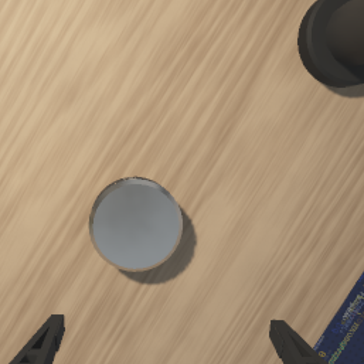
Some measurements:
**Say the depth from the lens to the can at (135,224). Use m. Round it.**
Approximately 0.34 meters

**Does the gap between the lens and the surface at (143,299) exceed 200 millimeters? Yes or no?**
Yes

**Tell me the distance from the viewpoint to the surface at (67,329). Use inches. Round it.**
Approximately 15 inches

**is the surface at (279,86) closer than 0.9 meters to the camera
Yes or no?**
Yes

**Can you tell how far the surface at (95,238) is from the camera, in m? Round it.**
Approximately 0.34 meters

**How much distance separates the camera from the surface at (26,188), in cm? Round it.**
Approximately 36 centimeters

